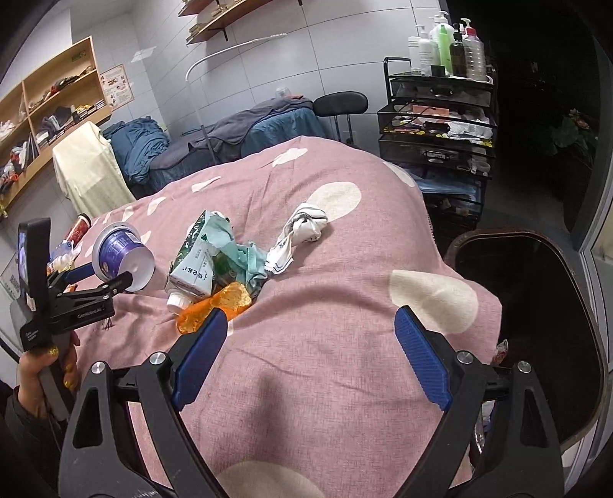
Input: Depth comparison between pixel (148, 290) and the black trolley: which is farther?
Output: black trolley
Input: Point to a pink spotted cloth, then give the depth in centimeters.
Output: (326, 307), 16.1cm
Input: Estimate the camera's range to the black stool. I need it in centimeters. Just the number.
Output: 108.5
